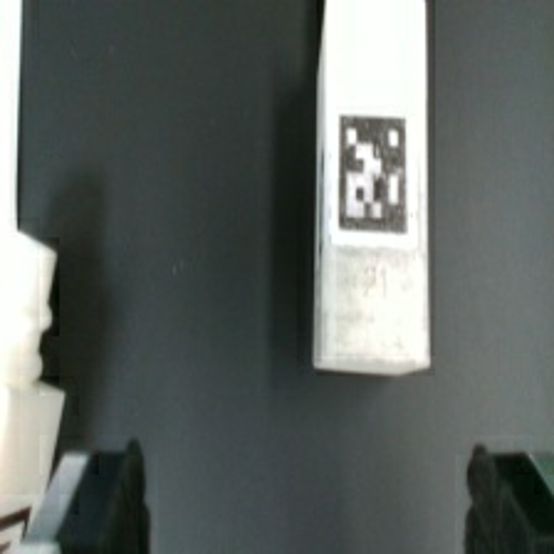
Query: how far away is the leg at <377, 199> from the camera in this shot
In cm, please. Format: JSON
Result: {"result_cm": 11.2}
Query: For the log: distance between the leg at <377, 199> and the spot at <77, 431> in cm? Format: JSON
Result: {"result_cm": 11.0}
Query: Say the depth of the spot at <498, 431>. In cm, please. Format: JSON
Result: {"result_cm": 13.6}
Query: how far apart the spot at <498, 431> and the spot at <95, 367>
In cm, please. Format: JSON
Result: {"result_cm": 14.1}
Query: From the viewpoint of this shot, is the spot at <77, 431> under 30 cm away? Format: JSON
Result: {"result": true}
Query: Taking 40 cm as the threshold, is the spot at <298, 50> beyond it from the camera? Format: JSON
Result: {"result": false}
